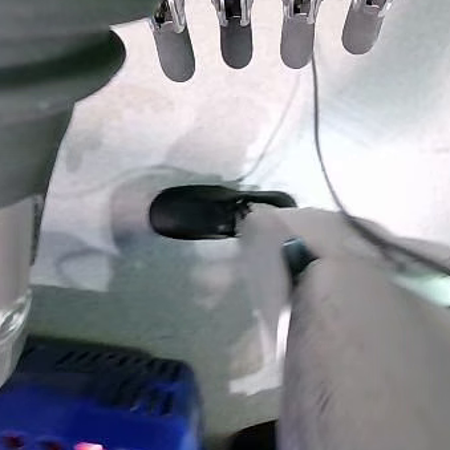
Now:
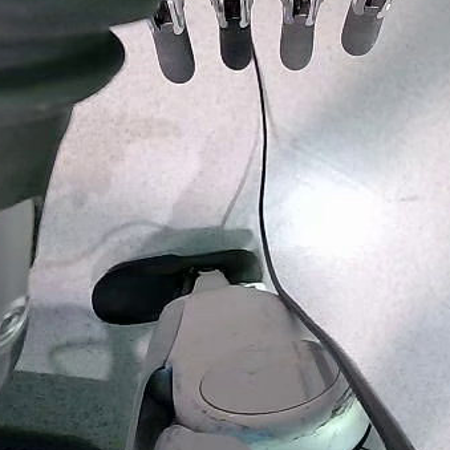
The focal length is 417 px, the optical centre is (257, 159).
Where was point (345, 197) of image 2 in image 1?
[384, 147]
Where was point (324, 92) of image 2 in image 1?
hidden
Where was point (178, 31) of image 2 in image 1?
on the gripper
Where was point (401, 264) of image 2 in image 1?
[432, 210]
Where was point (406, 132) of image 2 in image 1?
[445, 87]
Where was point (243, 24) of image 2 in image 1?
on the gripper
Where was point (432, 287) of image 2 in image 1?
out of view
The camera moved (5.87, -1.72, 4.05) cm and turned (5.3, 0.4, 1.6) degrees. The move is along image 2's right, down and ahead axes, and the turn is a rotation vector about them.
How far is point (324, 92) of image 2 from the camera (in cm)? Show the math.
In image 1: hidden, so can't triangulate
Estimated depth ~ 56.4 cm
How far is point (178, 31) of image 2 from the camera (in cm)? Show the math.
In image 1: it moves with the camera, so can't triangulate
Estimated depth ~ 16.5 cm
